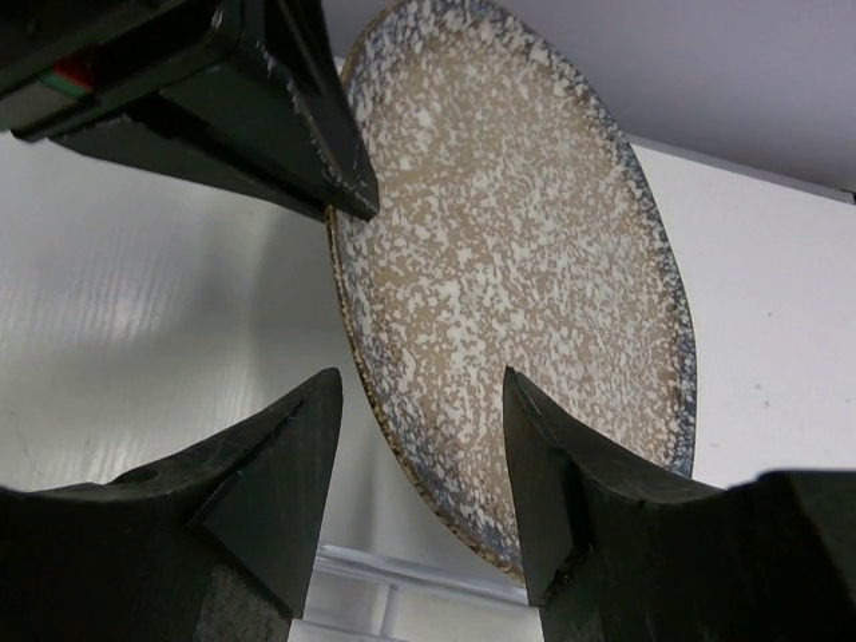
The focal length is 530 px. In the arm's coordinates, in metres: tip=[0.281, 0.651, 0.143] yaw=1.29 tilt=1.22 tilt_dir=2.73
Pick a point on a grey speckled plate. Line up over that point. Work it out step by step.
Grey speckled plate: at (515, 248)
Going straight down, the gripper lands at: (408, 391)
Error right in the image: about 0.054 m
Error up in the image: about 0.071 m
Image right, in the arm's axes = (cos(yaw), sin(yaw)) = (cos(1.29), sin(1.29)) = (0.277, 0.961)
Image up, in the arm's axes = (-sin(yaw), cos(yaw)) = (-0.961, 0.277)
Move = error right * image right + error up * image up = 0.054 * (0.277, 0.961) + 0.071 * (-0.961, 0.277) = (-0.053, 0.072) m
Target = tip + move = (0.281, 0.651) + (-0.053, 0.072) = (0.228, 0.723) m
Length of the move = sqrt((-0.053)^2 + 0.072^2) = 0.089 m
Lined up already (within 0.02 m)? 0.089 >= 0.02, so no
